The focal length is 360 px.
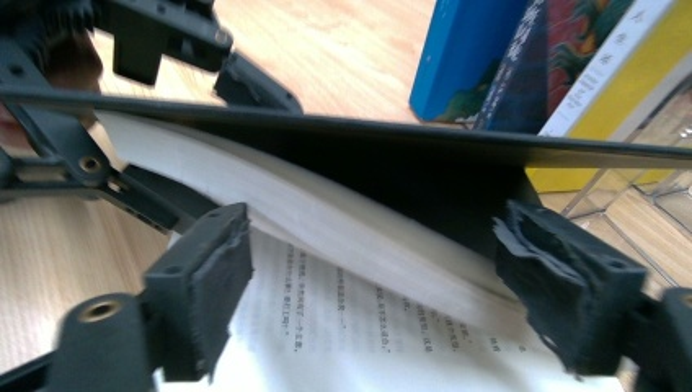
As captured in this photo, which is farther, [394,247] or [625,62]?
[625,62]

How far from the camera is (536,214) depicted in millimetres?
86

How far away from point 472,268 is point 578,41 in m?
0.179

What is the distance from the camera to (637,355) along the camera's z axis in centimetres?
6.2

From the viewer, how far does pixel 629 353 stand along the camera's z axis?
6.4cm

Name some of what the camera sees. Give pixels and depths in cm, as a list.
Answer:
- printed page (343, 325): 13.4 cm

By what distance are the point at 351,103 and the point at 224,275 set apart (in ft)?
0.861

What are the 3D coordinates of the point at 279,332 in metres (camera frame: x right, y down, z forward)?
(-0.024, 0.050, 0.130)

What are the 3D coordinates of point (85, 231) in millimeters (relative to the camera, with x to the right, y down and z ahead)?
(-146, 19, 198)

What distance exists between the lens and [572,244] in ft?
0.237

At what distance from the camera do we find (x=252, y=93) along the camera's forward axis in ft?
0.495

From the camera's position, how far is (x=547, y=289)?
74mm

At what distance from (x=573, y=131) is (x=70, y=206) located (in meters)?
0.299

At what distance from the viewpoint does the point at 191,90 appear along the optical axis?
0.298 metres

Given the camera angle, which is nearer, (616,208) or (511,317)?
(511,317)

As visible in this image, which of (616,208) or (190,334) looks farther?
(616,208)

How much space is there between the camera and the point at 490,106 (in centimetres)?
23.4

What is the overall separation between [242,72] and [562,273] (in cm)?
13.3
